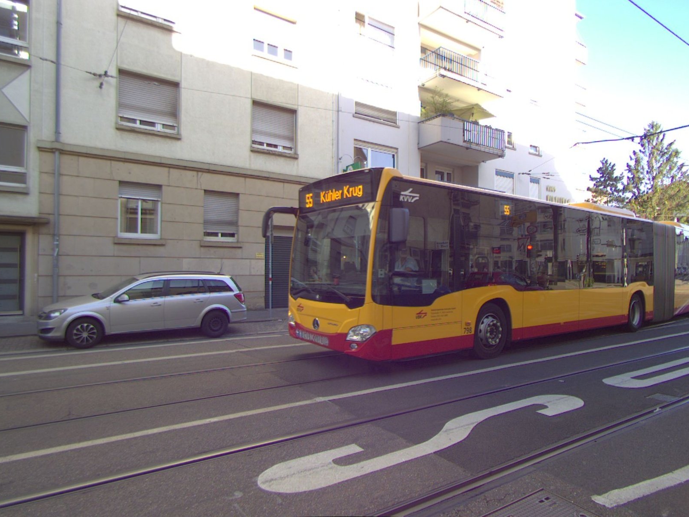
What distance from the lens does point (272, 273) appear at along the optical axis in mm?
15706

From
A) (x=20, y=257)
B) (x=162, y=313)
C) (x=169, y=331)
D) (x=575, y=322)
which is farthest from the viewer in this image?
(x=20, y=257)

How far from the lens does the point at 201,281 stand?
33.4 feet

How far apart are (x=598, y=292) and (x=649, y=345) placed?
164cm

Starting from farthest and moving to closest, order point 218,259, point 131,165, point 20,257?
point 218,259 > point 131,165 > point 20,257

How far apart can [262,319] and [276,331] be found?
7.57 feet

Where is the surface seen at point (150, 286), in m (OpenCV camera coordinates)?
(-4.98, 0.69, 10.93)

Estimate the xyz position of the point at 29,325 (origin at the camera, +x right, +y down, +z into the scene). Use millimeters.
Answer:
(-7613, 1553, 10329)

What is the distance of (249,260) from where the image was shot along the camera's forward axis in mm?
14839

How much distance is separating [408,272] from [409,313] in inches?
23.1

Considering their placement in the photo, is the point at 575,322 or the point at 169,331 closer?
the point at 575,322

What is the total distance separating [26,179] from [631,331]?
15.8 meters

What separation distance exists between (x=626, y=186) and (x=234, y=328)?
58.9m

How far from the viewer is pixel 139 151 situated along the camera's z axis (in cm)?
1289

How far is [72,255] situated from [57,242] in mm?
500

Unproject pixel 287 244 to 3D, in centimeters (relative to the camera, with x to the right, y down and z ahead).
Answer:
(-216, -51, 1600)

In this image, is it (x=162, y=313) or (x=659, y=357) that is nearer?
(x=659, y=357)

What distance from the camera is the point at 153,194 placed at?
1340 cm

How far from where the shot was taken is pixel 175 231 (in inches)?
532

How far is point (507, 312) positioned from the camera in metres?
7.52

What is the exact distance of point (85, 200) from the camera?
12.2 m

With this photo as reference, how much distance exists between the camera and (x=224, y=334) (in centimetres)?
1007

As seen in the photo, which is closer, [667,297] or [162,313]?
[162,313]
